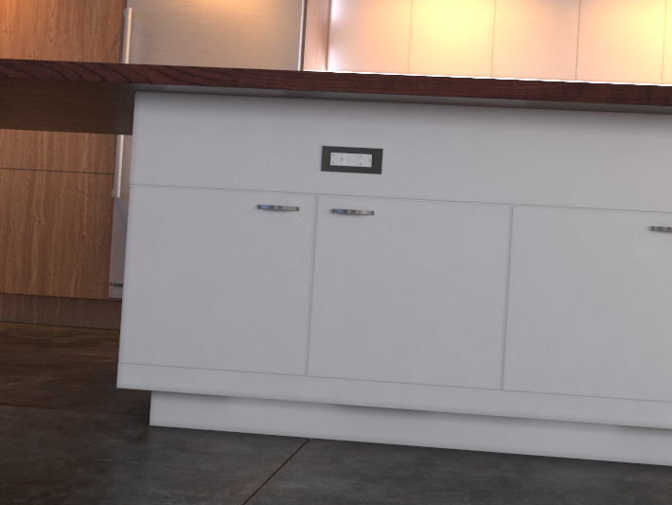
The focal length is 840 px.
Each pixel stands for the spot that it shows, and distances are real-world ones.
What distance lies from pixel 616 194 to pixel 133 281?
1.31 meters

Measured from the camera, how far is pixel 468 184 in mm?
2167

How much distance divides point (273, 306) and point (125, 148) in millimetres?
2571

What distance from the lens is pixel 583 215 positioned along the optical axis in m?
2.11

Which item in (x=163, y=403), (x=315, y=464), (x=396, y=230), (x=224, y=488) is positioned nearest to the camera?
(x=224, y=488)

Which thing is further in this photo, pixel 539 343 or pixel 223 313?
pixel 223 313

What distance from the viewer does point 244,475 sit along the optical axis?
6.33 feet

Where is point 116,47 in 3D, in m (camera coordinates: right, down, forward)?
(-1.16, -1.09, 4.61)

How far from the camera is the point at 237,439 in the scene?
7.44ft

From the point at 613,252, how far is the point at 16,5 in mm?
3819

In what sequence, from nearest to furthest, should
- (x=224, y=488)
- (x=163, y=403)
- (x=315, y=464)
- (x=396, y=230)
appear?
1. (x=224, y=488)
2. (x=315, y=464)
3. (x=396, y=230)
4. (x=163, y=403)

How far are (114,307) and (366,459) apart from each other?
2885 millimetres

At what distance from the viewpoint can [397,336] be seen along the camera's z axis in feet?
7.23

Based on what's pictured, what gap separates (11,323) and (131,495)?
323 cm

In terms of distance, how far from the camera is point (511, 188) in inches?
84.4

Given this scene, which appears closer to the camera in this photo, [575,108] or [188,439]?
[575,108]

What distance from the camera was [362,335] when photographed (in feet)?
7.28

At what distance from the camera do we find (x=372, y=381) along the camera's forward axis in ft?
7.28

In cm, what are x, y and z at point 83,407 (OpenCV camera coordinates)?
(-74, 46, 260)

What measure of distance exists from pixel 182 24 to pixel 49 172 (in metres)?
1.07

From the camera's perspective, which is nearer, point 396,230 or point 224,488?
point 224,488

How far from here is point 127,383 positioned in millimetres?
2348

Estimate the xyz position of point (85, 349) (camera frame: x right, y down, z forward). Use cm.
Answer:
(-109, 42, 385)
